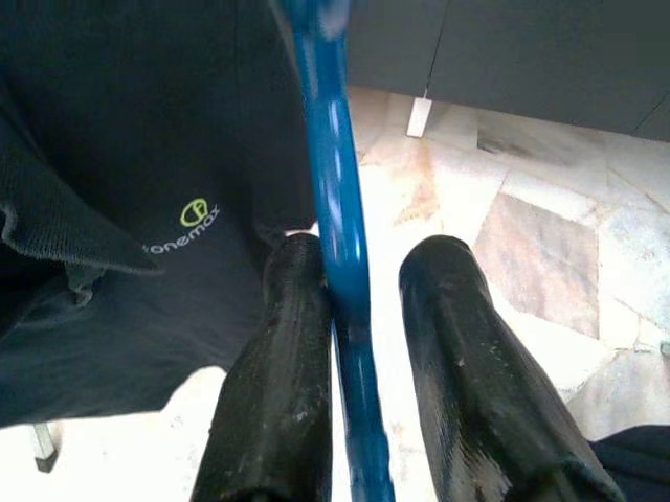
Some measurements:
Question: what is distance of the spot at (x=595, y=144) to the camera
Answer: 1033 mm

Question: What is the direct line distance between the spot at (x=361, y=417) and the spot at (x=503, y=145)?
Answer: 1072 mm

Question: Please determine whether the spot at (x=619, y=170) is closer to the camera than the spot at (x=361, y=417). (Y/N)
Answer: N

Question: Is the spot at (x=161, y=449) further back in the scene than the spot at (x=406, y=279)? (Y/N)
Answer: Y

Question: Work out how far the spot at (x=352, y=250) is from the camera's viewpoint.
Answer: 81 mm

Question: I'm wondering how far the spot at (x=352, y=250) is from the spot at (x=161, y=449).
Answer: 783 mm

Question: Along the viewing direction, how far away is the spot at (x=503, y=145)?
Answer: 1034 mm

Question: How far do you reckon the spot at (x=595, y=144) is from the spot at (x=406, y=279)?
Answer: 1161 mm

